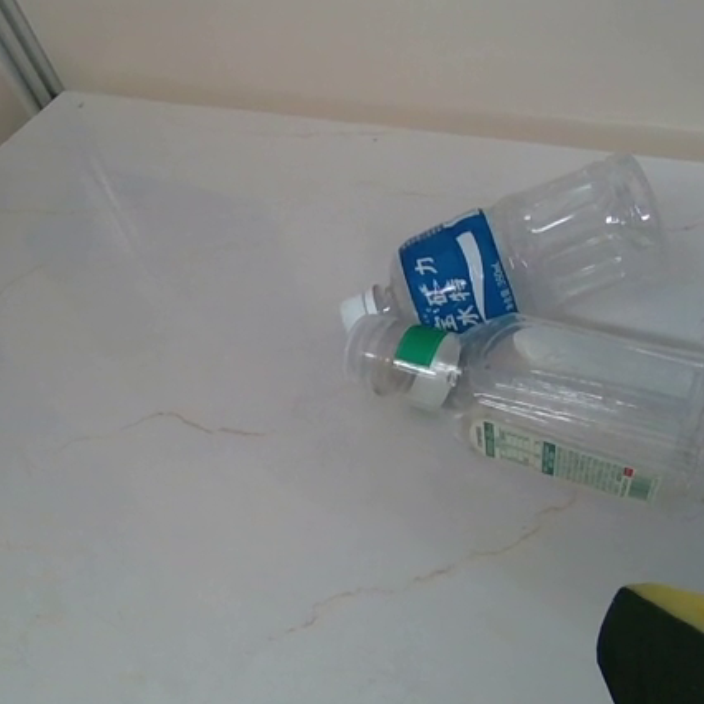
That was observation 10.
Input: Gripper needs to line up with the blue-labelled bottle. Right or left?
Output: right
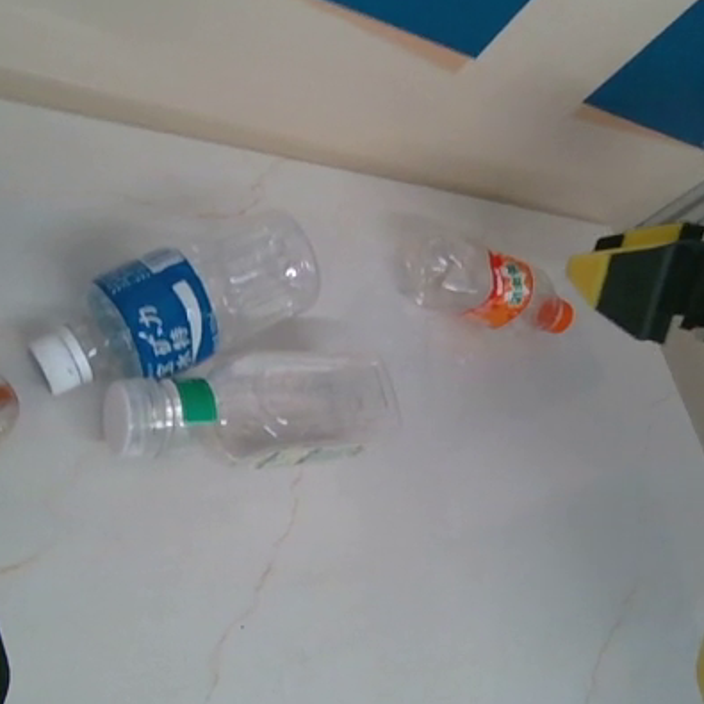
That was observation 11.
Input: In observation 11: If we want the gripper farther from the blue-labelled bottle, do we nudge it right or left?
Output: right
